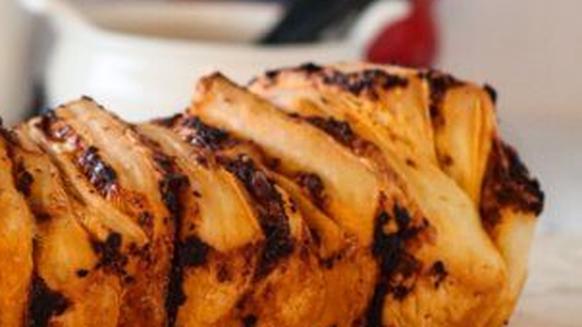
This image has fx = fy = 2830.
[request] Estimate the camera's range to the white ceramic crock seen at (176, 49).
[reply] ~133.5 cm
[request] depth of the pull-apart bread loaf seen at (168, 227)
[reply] ~100.1 cm
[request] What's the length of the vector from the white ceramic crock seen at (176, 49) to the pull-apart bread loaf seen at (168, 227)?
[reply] ~34.3 cm
